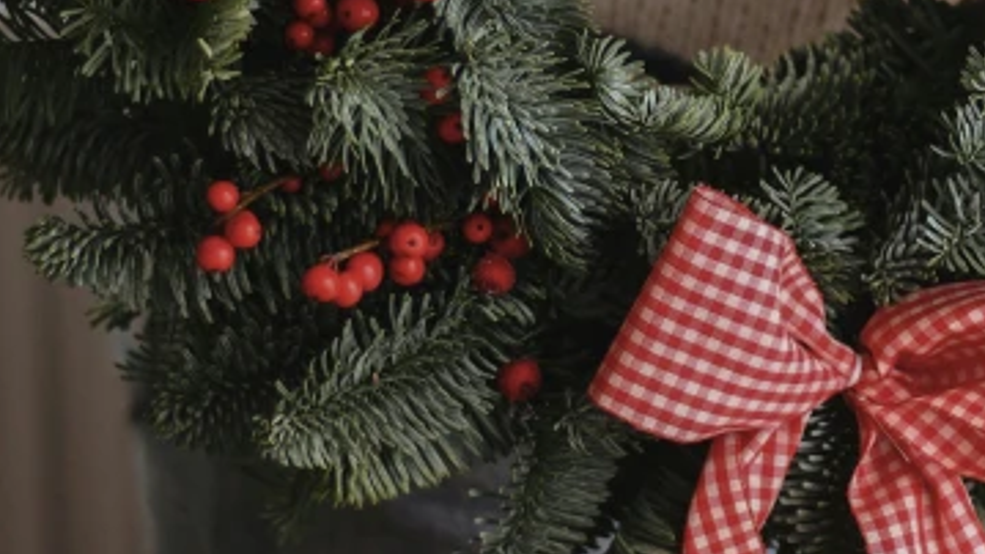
1. Roughly how long would you say the berry cluster seen at column 415, row 259 is? Reply in plain English.
I'd say 6.4 cm.
2. Could you estimate how far the berry cluster seen at column 415, row 259 is from the camera? Reply in plain English.
75.8 cm, roughly.
3. Teleop here, how wide is the bow loop seen at column 722, row 333 so I can set the jaws? Reply in plain English.
My estimate is 6.6 cm.
4. Looking at this photo, what's the depth of the bow loop seen at column 722, row 333? Reply in plain English.
That's 73.6 cm.
